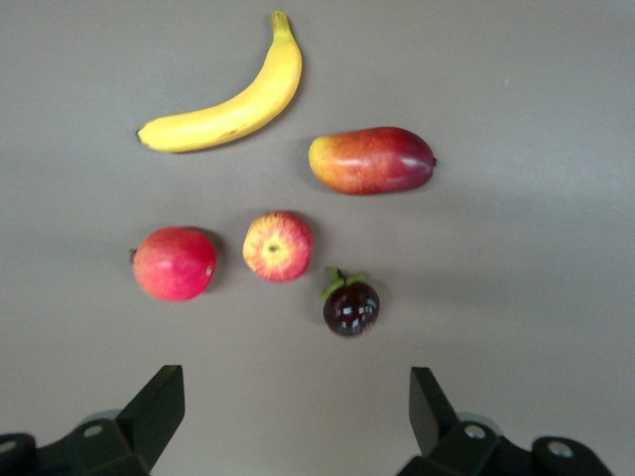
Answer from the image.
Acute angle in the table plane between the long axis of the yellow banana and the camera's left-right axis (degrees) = 40°
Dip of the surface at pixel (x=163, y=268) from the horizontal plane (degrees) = 2°
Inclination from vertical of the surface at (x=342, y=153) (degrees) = 70°
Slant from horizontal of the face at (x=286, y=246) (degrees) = 3°
